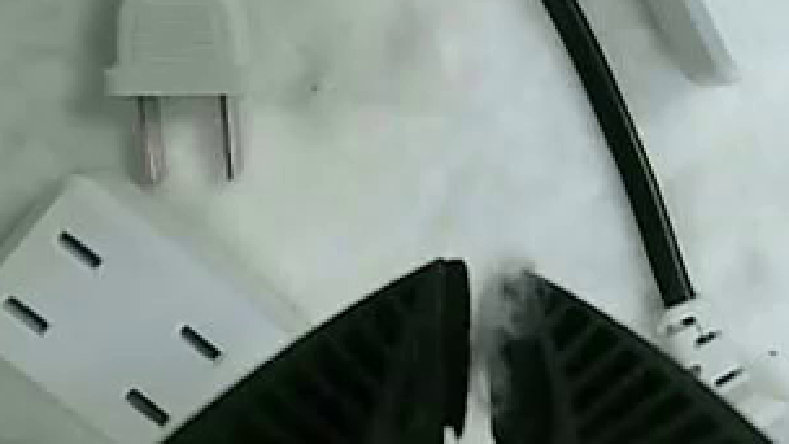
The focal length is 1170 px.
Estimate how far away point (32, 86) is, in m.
0.186
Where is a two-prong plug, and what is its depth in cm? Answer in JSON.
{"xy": [180, 22], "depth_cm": 17.5}
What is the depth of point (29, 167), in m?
0.186
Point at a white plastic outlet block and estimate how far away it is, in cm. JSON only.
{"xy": [99, 302], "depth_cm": 16.7}
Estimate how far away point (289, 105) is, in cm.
18.8
